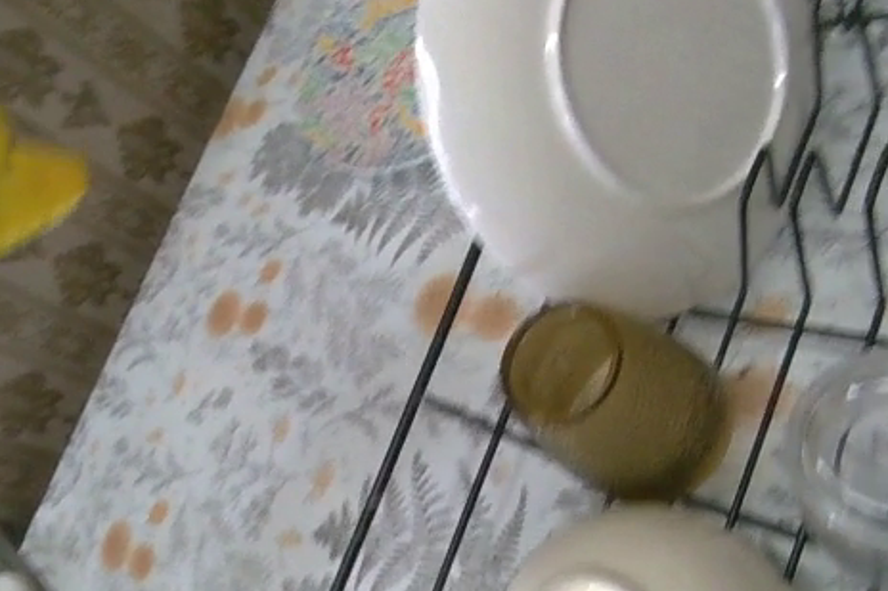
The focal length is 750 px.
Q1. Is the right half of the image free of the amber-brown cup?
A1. no

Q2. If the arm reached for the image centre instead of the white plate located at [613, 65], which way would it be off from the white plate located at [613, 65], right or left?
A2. left

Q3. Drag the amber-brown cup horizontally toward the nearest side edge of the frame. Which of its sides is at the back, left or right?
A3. left

